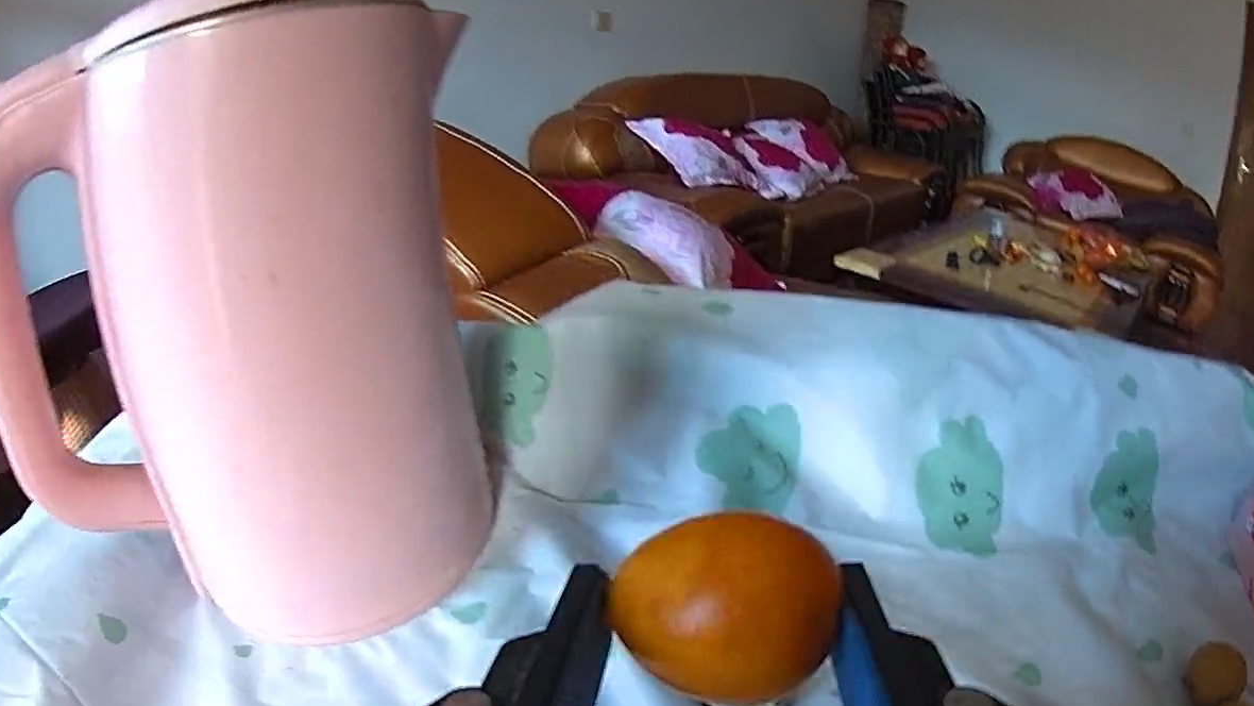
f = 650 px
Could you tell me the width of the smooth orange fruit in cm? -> ~3.7 centimeters
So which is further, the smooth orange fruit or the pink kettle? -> the pink kettle
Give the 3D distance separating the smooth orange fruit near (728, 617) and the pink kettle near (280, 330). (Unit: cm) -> ~14.2 centimeters
